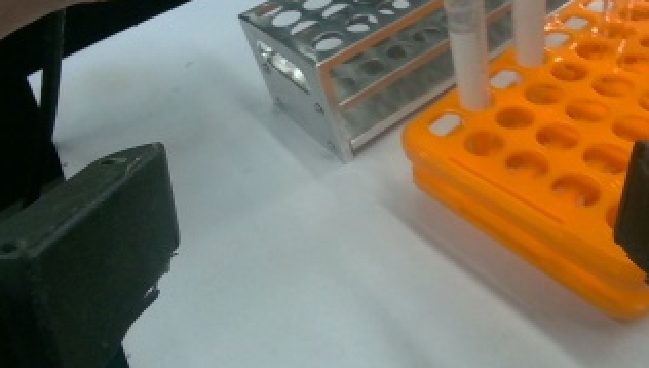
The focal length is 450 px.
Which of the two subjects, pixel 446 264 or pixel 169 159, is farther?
pixel 169 159

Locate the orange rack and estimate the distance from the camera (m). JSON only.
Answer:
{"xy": [545, 212], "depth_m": 0.163}

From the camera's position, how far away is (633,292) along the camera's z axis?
0.157 m

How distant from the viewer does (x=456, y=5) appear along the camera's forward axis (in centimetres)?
17.6

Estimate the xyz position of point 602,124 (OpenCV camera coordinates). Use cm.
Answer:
(12.1, -2.6, 18.3)

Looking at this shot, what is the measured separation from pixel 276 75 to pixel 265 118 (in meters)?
0.046

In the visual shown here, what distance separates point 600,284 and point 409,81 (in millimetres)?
161

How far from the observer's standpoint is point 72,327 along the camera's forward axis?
0.217ft

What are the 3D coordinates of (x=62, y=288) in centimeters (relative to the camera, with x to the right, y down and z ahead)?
(-3.5, 1.4, 6.4)

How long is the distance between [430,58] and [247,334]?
19.0 centimetres

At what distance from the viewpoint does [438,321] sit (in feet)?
0.645

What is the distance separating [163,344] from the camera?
0.745 ft

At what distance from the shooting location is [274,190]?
28.1 cm

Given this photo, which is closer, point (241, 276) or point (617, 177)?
point (617, 177)

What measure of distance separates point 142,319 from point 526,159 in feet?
0.670

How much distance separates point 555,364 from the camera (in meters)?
0.171

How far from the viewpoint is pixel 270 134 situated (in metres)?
0.322

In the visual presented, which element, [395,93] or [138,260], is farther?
[395,93]
